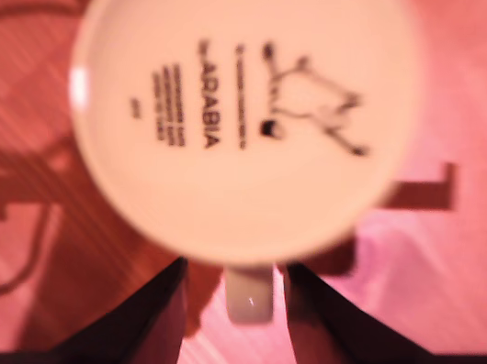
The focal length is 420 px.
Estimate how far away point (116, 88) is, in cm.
8.6
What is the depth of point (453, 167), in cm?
16.4
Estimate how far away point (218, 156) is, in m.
0.087
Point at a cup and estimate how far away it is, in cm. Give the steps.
Location: (244, 93)
Endpoints: (77, 141), (409, 141)
Apparent size = 409 - 77 = 332 px
Physical size ≈ 6.8 cm
Depth = focal length * physical size / apparent size = 420 * 6.8 / 332 = 8.6 cm
